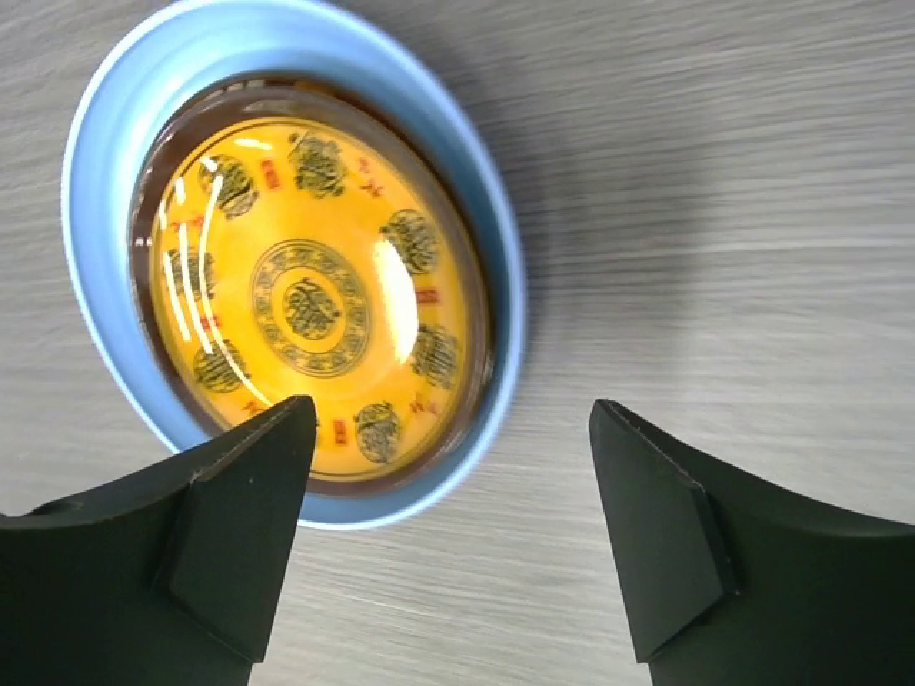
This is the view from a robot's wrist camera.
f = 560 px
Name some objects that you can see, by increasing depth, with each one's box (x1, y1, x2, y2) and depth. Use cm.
- light blue bowl: [61, 0, 526, 530]; 19.0 cm
- yellow plate: [132, 84, 489, 494]; 20.6 cm

